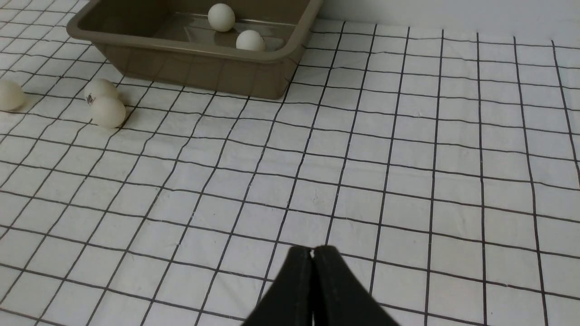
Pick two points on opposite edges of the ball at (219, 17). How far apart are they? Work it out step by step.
True span ≈ 4.1 cm
Opposite edges: (207, 17), (234, 17)
Apparent span = 234 - 207 = 27 px
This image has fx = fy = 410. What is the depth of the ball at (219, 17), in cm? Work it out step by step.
Distance = focal length · true span / apparent span = 410 · 4.1 / 27 = 62.3 cm
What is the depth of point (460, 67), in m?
0.552
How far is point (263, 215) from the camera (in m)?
0.426
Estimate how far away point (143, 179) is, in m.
0.467
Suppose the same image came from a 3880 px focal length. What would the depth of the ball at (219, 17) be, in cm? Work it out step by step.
Distance = focal length · true span / apparent span = 3880 · 4.1 / 27 = 589.2 cm
